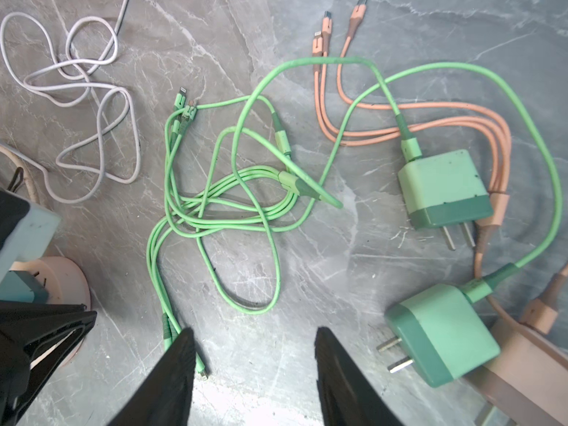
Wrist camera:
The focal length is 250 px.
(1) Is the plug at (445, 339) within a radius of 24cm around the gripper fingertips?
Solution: Yep.
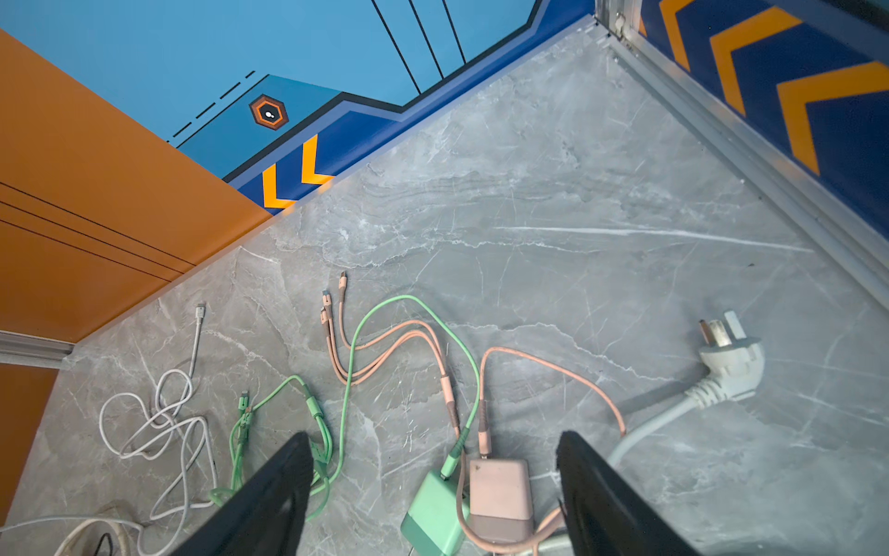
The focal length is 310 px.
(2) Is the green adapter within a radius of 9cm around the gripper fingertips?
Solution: Nope.
